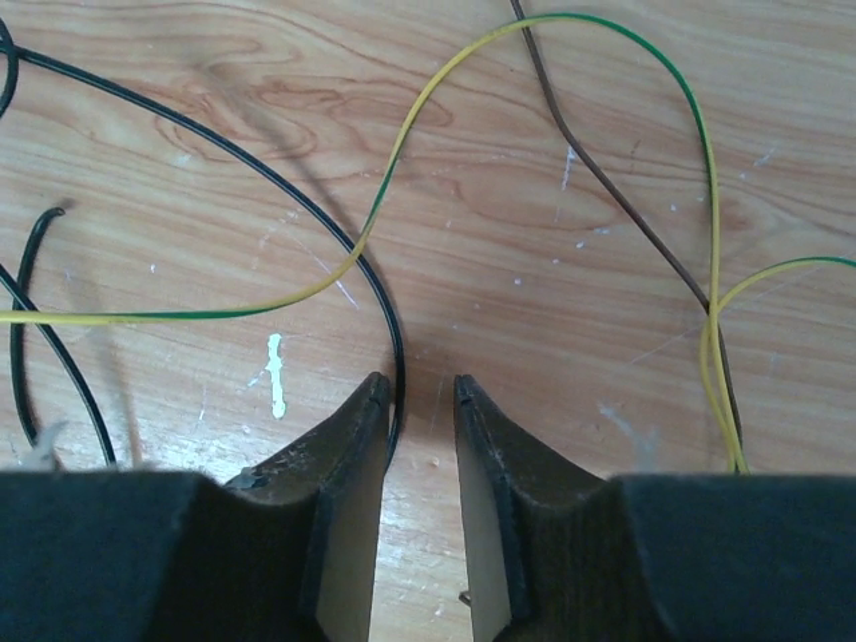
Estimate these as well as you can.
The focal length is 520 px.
(1) Measure the sideways offset of the white scratch at pixel (274, 364) from the jaws.
[A] right: 0.04 m
[B] left: 0.04 m
Solution: [B] left: 0.04 m
(2) What depth would a depth sensor at the camera report for the white scratch at pixel (274, 364)?
[A] 0.07 m
[B] 0.04 m
[C] 0.16 m
[D] 0.10 m
Solution: [C] 0.16 m
